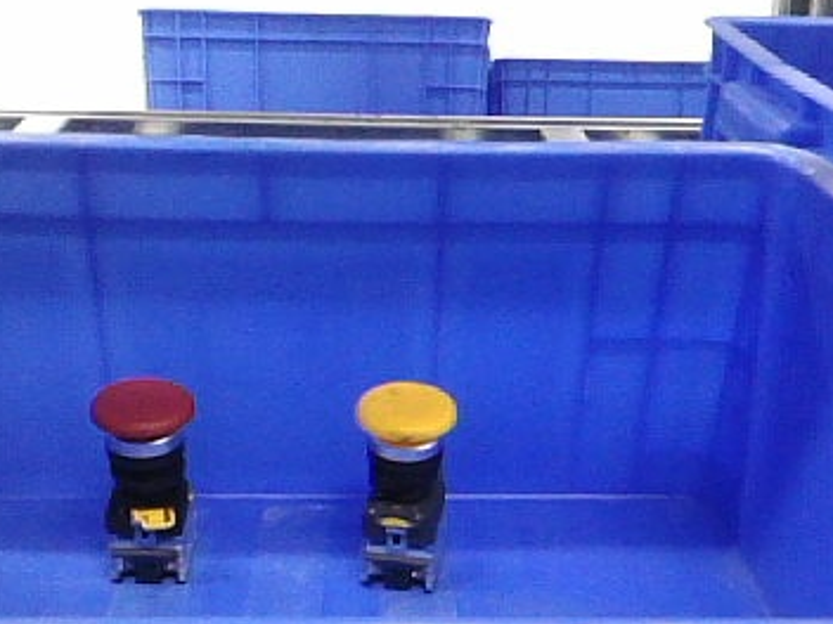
Imagine showing someone this image flipped left-to-right; which object would they see farther right, the red button near (143, 407) or the yellow button near (408, 412)? -> the red button
If the gripper drifted off the red button near (143, 407) and ended up over the yellow button near (408, 412), which way did it drift, right or left? -> right
